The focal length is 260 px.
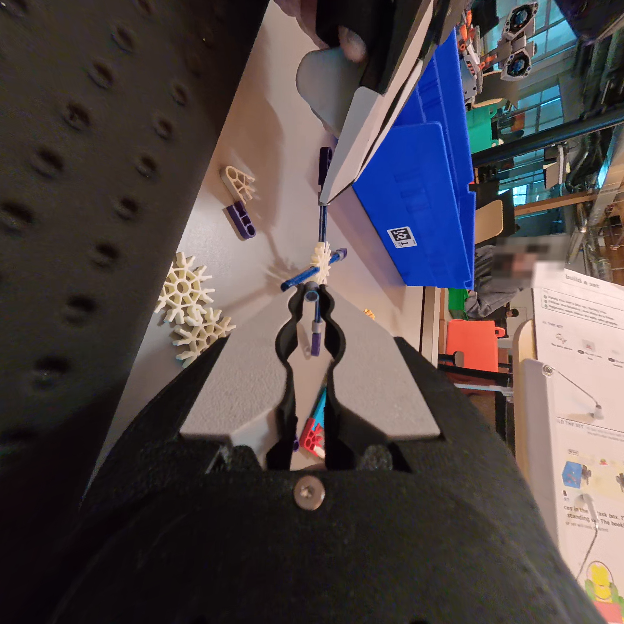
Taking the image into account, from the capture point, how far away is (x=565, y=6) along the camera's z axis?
0.137 metres

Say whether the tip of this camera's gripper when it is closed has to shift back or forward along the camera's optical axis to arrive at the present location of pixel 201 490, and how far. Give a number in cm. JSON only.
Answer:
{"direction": "back", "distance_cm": 10.3}

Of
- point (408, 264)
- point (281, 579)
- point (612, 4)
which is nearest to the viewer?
point (281, 579)

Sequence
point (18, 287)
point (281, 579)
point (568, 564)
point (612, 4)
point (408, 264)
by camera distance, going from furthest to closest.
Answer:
1. point (408, 264)
2. point (568, 564)
3. point (612, 4)
4. point (18, 287)
5. point (281, 579)

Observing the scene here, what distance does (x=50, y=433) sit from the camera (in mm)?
87

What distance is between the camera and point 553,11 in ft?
14.735

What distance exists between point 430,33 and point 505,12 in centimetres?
714.4

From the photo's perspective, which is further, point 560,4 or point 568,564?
point 568,564

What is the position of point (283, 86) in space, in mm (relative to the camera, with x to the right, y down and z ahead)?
(-24, -186, 217)

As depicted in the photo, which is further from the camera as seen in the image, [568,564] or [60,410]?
[568,564]

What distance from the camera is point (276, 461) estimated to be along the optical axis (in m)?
0.192

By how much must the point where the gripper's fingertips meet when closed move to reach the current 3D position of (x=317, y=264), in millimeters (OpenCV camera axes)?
(3, -21, 44)

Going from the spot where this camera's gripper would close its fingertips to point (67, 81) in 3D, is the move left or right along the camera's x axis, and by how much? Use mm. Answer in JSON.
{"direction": "left", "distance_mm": 87}

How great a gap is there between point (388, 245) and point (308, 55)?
0.266 metres

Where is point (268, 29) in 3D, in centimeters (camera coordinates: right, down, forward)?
(-3.4, -21.9, 20.3)

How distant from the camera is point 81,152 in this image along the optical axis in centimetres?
9.5

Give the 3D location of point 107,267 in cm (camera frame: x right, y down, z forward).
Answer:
(-7.8, -1.7, 10.0)

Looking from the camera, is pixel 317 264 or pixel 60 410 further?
pixel 317 264

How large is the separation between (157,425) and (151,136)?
12.0 centimetres

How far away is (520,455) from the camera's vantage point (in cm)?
28.4

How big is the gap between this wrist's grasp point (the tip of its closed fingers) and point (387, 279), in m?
0.271

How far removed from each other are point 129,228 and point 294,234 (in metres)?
0.136

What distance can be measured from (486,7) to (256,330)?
2.856 m

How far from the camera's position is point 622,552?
26.6 cm

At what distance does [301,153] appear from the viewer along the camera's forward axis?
0.234 metres

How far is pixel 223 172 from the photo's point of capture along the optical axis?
0.164 meters

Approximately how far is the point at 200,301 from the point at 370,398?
0.119 metres
